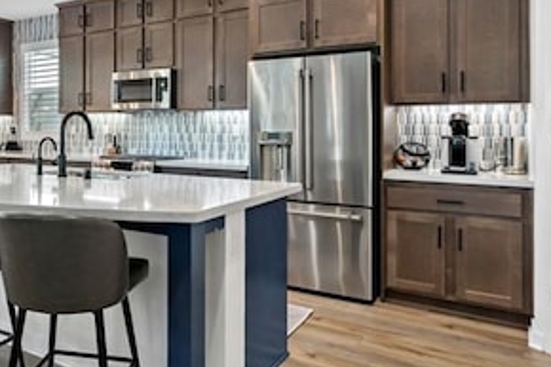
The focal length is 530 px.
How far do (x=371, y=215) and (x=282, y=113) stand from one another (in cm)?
98

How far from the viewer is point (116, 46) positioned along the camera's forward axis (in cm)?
540

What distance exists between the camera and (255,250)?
8.51ft

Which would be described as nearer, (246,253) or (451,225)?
(246,253)

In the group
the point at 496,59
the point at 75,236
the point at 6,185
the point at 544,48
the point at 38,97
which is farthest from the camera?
the point at 38,97

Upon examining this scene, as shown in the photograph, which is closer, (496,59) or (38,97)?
(496,59)

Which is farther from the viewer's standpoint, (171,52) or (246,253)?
(171,52)

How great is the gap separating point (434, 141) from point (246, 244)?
2502 mm

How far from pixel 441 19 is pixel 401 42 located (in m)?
0.30

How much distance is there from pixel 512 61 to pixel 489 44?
0.59 ft

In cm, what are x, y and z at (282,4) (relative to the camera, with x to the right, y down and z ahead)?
(3, -143, 427)

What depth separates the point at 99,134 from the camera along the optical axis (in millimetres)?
6169

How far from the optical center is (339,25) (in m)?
4.10

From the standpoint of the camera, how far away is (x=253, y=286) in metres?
2.59

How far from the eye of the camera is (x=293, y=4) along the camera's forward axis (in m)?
4.23

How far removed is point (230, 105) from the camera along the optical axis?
494 centimetres

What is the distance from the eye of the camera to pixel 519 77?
3.98 m

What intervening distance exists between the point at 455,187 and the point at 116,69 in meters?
3.42

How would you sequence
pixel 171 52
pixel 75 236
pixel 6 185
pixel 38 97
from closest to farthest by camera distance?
pixel 75 236
pixel 6 185
pixel 171 52
pixel 38 97

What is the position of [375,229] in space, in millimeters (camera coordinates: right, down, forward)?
(651, 299, 4118)

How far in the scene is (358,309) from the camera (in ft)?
13.2

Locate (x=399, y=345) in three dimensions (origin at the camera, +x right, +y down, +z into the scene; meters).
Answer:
(0.66, 0.90, 3.44)

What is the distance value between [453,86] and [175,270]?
287cm
